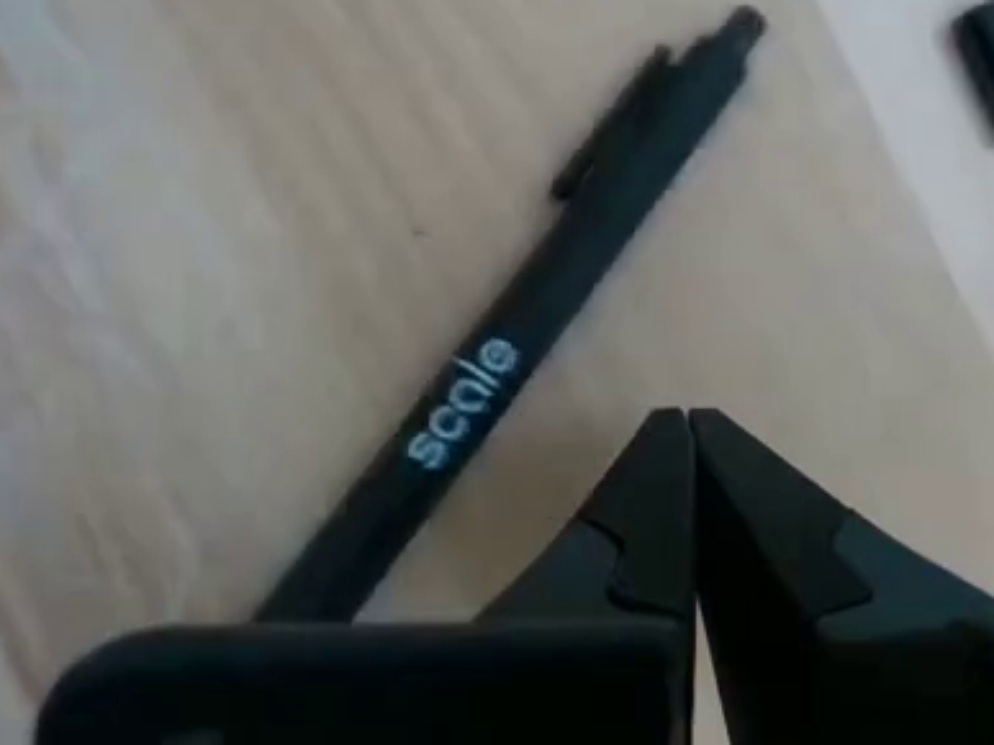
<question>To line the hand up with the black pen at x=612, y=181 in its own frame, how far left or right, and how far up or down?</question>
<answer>0.3 inches to the left; 1.2 inches up.</answer>
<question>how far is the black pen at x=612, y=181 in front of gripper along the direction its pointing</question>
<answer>0.7 inches.</answer>
